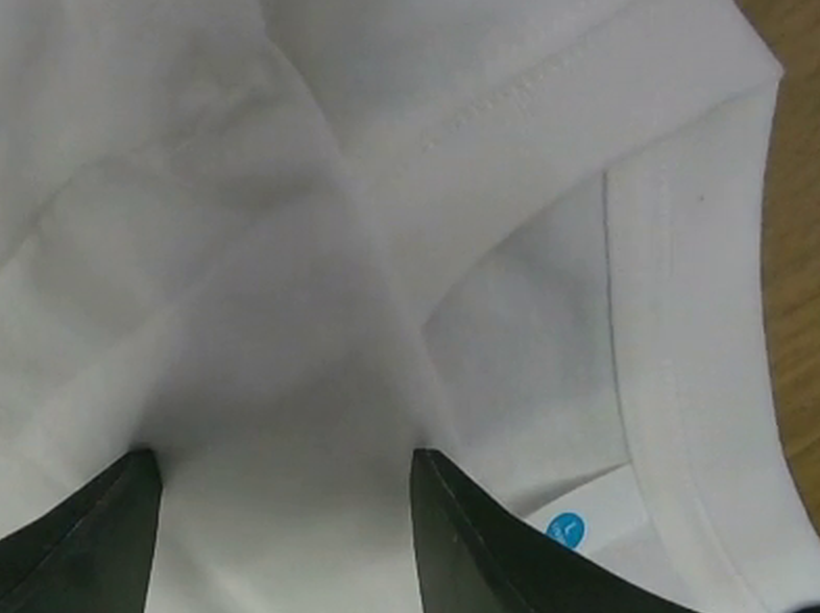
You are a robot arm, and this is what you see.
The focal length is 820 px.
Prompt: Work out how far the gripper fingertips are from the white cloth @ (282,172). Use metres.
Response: 0.053 metres

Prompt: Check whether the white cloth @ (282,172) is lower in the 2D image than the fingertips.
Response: no

